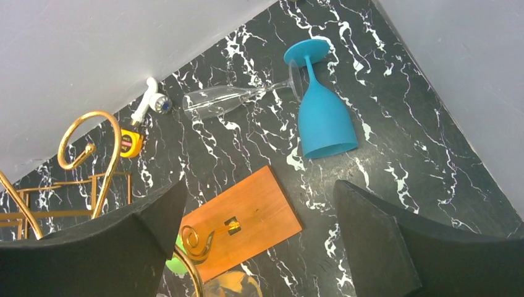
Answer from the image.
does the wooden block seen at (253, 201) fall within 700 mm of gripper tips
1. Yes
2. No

1. Yes

